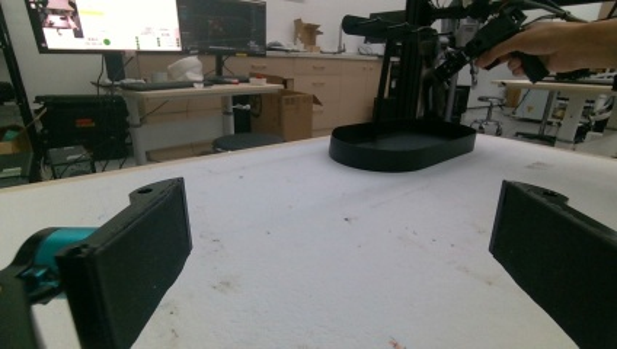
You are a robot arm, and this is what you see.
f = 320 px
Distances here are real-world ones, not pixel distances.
distance from the point at (248, 329) to the point at (450, 74) is roughly 475 millimetres
The distance between the camera and the point at (405, 253) comes out to 241 millimetres.
The segment joining the point at (450, 223) and the point at (80, 163) has a length of 1618 millimetres.
Between the point at (248, 329) and the point at (80, 163), the one lying at greater depth is the point at (80, 163).
